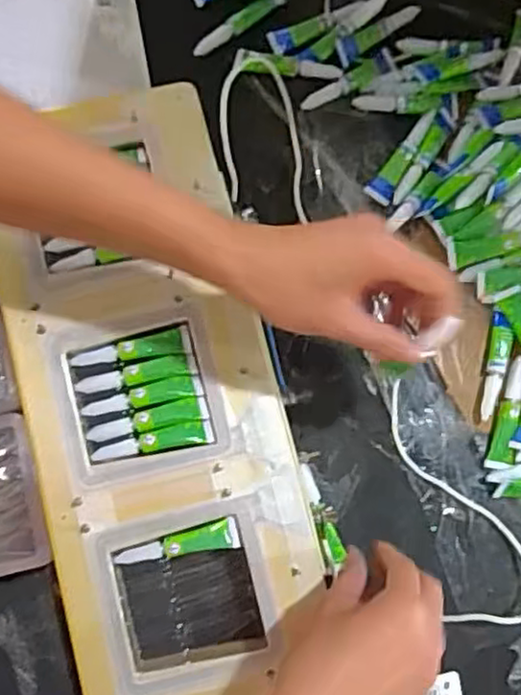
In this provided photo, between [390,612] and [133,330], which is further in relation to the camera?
[133,330]

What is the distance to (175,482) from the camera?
1.429 feet

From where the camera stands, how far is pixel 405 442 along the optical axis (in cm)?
48.8

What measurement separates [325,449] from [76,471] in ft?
0.58

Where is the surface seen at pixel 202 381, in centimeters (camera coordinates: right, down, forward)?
(-4.0, 2.4, 45.2)

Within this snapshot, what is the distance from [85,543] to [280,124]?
1.133 feet

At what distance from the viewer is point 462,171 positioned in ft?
1.68

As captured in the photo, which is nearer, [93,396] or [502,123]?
[93,396]

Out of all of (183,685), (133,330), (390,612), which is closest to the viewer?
(390,612)

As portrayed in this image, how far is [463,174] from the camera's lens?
20.11 inches

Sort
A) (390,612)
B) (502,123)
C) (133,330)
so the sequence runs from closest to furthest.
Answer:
(390,612), (133,330), (502,123)

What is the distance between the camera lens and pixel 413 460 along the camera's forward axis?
485mm

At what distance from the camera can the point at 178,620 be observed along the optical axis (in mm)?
427

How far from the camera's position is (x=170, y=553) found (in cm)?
42.7

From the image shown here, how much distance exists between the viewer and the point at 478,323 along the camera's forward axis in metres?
0.50

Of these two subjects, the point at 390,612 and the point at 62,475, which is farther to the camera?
the point at 62,475

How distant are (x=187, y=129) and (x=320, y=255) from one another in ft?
0.62

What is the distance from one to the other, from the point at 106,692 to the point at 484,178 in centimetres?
44.1

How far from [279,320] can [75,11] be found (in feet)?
1.06

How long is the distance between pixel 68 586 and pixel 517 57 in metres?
0.52

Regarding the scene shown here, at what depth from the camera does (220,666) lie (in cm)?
41.2

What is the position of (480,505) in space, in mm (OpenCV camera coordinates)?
(157, 115, 484)

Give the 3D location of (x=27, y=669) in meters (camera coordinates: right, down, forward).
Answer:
(-0.160, 0.221, 0.434)
